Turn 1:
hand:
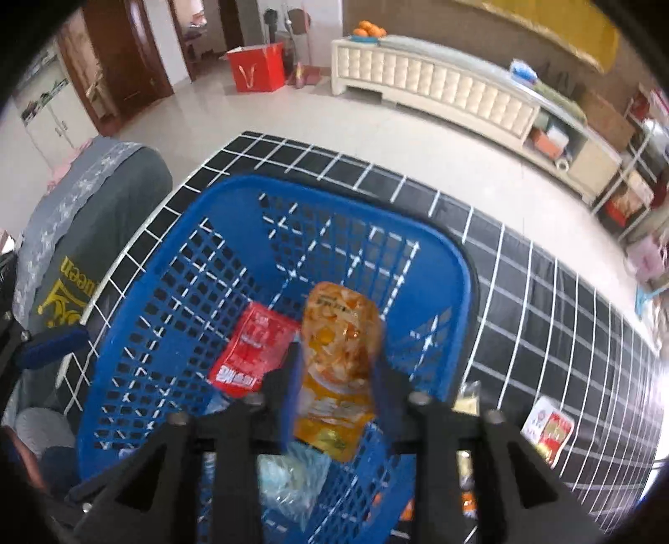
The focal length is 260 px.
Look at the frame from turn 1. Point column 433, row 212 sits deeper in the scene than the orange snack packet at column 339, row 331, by 17.9 cm.
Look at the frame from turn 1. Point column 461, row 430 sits 6.2 cm from the camera.
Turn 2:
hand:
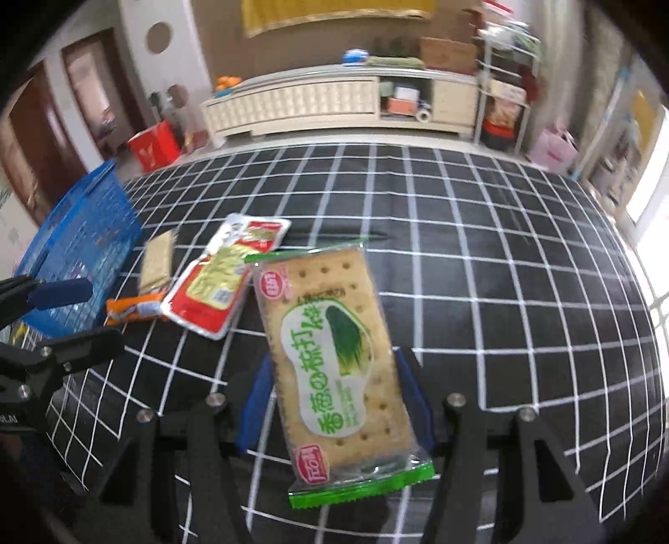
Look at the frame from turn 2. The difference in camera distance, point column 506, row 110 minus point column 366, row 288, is 84.0 cm.
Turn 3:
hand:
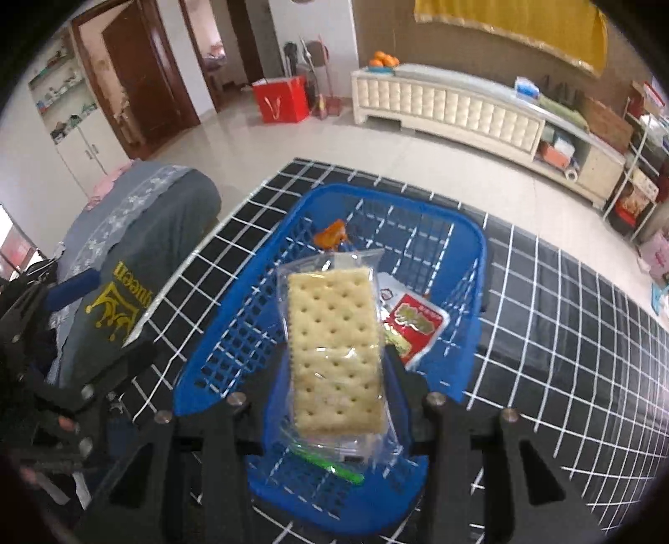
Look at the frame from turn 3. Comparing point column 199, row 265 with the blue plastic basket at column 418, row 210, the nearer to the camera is the blue plastic basket at column 418, row 210.
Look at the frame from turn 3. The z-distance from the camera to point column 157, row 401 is 26.2 cm.
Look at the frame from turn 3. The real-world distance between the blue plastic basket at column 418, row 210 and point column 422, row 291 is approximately 11.6 cm.
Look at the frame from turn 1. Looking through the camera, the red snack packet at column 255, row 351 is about 22.0 cm away.
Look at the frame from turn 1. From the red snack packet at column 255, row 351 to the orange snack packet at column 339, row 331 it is 13.6 cm.
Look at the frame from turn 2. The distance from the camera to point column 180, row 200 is 35.0 cm.
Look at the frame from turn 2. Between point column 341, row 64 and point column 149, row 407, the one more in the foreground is point column 149, row 407.
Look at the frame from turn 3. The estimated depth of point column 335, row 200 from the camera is 24.5 cm.
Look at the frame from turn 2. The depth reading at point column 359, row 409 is 10.0 cm.
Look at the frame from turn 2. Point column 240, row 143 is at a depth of 146.9 cm.
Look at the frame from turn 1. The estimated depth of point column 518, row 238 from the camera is 27.7 cm.
